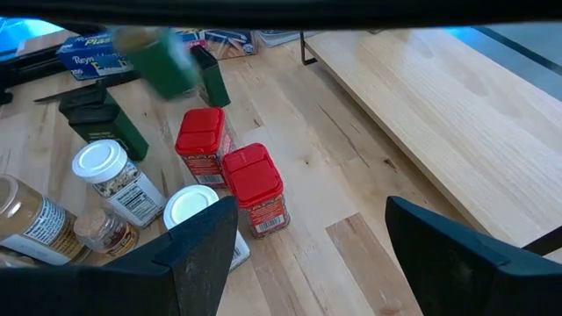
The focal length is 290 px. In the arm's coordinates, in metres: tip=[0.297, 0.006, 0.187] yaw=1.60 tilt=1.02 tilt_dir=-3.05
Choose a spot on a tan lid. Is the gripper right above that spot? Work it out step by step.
Tan lid: at (89, 224)
Where the gripper would land: (320, 309)
Offset right in the picture: about -0.220 m
Offset up in the picture: about 0.067 m
Picture right, in the arm's axes = (cos(yaw), sin(yaw)) = (cos(1.60), sin(1.60)) = (-0.029, 1.000)
Picture up, in the arm's axes = (-sin(yaw), cos(yaw)) = (-1.000, -0.029)
Move = offset right * picture right + offset up * picture up = -0.220 * (-0.029, 1.000) + 0.067 * (-1.000, -0.029) = (-0.061, -0.222) m
Goal = tip + move = (0.297, 0.006) + (-0.061, -0.222) = (0.236, -0.216) m
Length of the move = sqrt((-0.061)^2 + (-0.222)^2) = 0.230 m
Lined up (within 0.02 m)? 0.230 >= 0.02, so no
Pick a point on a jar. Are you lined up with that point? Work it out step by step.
Jar: at (102, 165)
Where the gripper would land: (320, 309)
Offset right in the picture: about -0.189 m
Offset up in the picture: about 0.103 m
Picture right, in the arm's axes = (cos(yaw), sin(yaw)) = (cos(1.60), sin(1.60)) = (-0.029, 1.000)
Picture up, in the arm's axes = (-sin(yaw), cos(yaw)) = (-1.000, -0.029)
Move = offset right * picture right + offset up * picture up = -0.189 * (-0.029, 1.000) + 0.103 * (-1.000, -0.029) = (-0.098, -0.192) m
Goal = tip + move = (0.297, 0.006) + (-0.098, -0.192) = (0.199, -0.186) m
Length of the move = sqrt((-0.098)^2 + (-0.192)^2) = 0.216 m
Lined up (within 0.02 m)? 0.216 >= 0.02, so no
